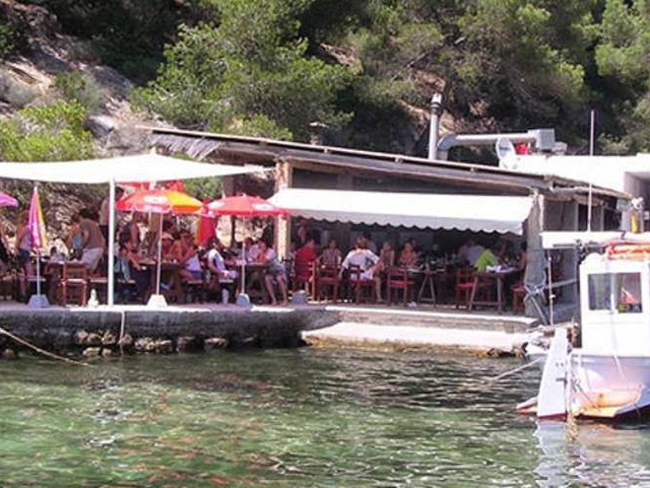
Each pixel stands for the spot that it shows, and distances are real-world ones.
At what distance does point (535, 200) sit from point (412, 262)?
2.75 m

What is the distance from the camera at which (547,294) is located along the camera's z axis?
1052 inches

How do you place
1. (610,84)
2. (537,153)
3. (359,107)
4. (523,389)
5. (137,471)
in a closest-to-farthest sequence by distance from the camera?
(137,471) → (523,389) → (537,153) → (359,107) → (610,84)

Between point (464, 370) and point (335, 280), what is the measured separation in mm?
4929

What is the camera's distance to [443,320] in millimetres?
24321

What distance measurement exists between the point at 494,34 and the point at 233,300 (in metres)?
23.2

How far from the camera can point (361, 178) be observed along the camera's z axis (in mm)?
27847

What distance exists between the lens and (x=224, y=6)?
39.1 m

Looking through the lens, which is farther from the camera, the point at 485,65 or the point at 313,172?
the point at 485,65

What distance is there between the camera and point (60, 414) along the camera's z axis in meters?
16.9

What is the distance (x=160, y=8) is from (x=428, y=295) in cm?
2268

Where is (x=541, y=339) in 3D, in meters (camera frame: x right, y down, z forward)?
(3.48, 1.54, 21.65)

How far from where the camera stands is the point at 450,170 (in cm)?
2632

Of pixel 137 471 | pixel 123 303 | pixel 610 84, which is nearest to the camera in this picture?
pixel 137 471

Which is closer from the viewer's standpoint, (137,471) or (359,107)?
(137,471)

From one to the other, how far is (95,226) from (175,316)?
2.51 m

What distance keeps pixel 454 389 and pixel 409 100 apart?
28.4m

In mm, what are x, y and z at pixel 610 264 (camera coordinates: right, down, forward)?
(3890, 282, 18358)

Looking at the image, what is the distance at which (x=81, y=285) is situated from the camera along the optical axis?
23.0 metres

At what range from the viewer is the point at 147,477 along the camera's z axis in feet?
44.7

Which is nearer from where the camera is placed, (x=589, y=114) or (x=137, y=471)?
(x=137, y=471)

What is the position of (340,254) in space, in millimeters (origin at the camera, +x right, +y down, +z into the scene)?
(304, 216, 26783)

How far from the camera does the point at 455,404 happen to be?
1832 centimetres
